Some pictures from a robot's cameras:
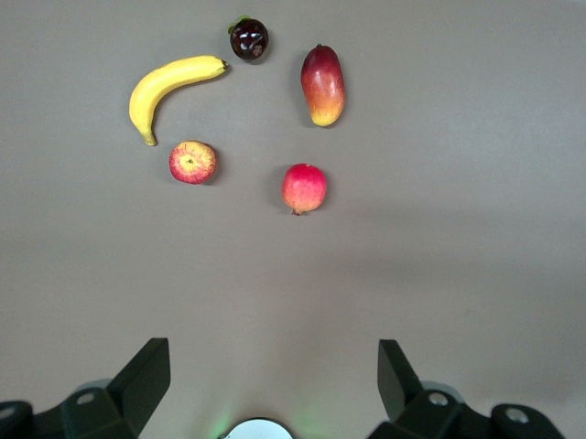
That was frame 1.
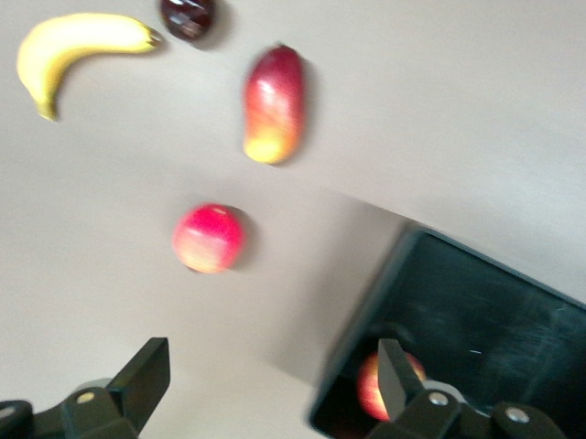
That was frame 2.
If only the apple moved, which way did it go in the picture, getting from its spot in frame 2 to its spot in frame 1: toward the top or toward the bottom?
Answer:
toward the top
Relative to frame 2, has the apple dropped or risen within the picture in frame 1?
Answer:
risen
